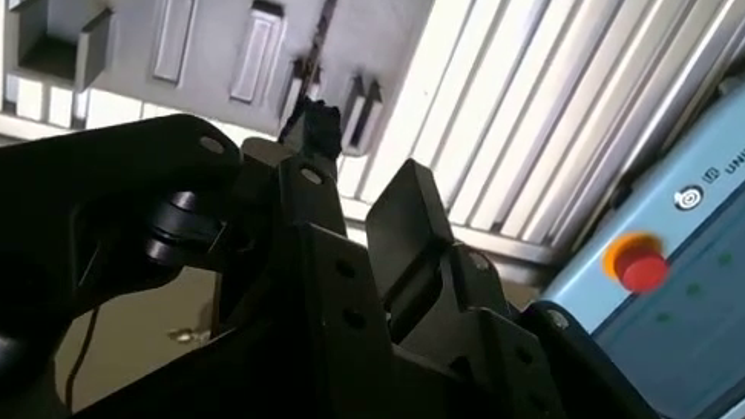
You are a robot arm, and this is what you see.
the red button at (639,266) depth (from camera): 14 inches
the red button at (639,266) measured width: 1 inch
